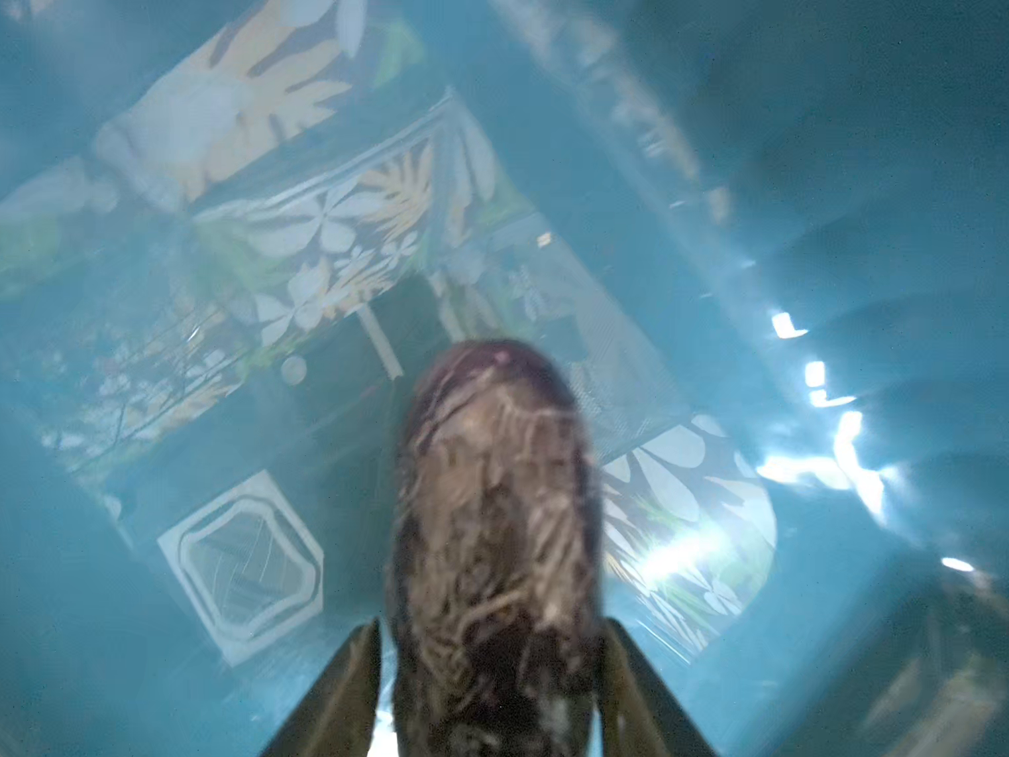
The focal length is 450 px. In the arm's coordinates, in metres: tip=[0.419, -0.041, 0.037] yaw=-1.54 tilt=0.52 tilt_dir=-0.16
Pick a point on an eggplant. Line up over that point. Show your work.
Eggplant: at (491, 551)
Where the gripper would land: (486, 651)
Gap right in the image ≈ -0.002 m
Gap up in the image ≈ 0.026 m
Image right, in the arm's axes = (cos(yaw), sin(yaw)) = (cos(-1.54), sin(-1.54)) = (0.031, -1.000)
Image up, in the arm's axes = (-sin(yaw), cos(yaw)) = (1.000, 0.031)
Move = gap right · image right + gap up · image up = -0.002 · (0.031, -1.000) + 0.026 · (1.000, 0.031) = (0.026, 0.003) m
Goal = tip + move = (0.419, -0.041) + (0.026, 0.003) = (0.445, -0.038) m
Distance to move = √(0.026² + 0.003²) = 0.026 m
Lined up to begin with (within 0.02 m)? 0.026 ≥ 0.02, so no
